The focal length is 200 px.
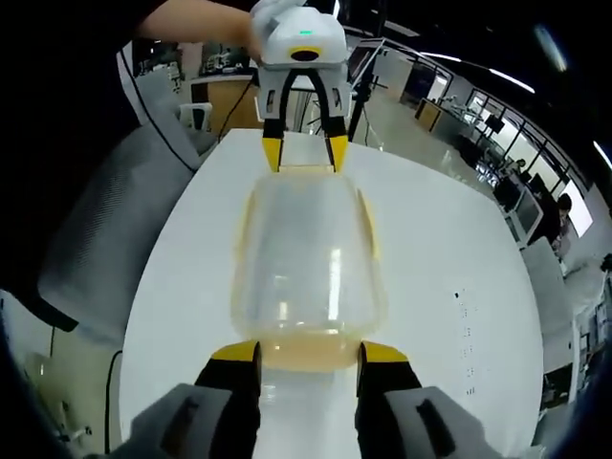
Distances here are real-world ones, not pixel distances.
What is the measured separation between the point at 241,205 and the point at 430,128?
481.7 cm

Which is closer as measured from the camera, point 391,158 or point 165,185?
point 165,185

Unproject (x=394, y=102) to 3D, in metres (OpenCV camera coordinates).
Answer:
(2.576, -4.233, 4.469)

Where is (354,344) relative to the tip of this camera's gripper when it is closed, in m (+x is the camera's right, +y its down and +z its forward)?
(0.017, 0.006, -0.016)

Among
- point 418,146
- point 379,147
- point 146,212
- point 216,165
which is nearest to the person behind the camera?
point 146,212

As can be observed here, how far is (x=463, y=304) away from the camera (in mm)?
318

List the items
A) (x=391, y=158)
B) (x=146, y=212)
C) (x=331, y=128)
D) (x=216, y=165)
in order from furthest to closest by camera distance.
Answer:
1. (x=391, y=158)
2. (x=216, y=165)
3. (x=146, y=212)
4. (x=331, y=128)

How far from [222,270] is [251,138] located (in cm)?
42.5

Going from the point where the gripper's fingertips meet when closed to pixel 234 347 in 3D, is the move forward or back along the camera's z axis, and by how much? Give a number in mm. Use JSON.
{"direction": "back", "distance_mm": 36}

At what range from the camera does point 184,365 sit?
19.6cm

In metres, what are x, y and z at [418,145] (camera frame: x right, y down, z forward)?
(1.856, -1.668, 2.711)

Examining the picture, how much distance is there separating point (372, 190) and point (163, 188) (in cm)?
47.5

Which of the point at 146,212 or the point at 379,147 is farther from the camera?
the point at 379,147

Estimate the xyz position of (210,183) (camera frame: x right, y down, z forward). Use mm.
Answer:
(-209, -134, 386)

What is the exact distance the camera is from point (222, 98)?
4.801ft

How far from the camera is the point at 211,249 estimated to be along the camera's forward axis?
302 mm

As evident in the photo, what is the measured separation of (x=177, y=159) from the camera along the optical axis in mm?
361

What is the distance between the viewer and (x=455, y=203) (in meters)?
0.53

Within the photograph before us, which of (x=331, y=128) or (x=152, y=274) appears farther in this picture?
(x=152, y=274)

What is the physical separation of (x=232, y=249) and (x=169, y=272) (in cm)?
11.5

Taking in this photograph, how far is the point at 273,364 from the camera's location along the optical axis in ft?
0.36

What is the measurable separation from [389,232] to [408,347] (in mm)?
226

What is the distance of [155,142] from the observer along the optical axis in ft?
0.94

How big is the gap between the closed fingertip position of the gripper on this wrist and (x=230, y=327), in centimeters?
17.1

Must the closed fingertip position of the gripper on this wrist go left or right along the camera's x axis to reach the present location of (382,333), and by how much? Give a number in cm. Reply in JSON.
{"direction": "right", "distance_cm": 10.1}

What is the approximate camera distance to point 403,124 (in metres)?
3.25

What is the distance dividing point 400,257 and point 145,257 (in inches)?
18.68
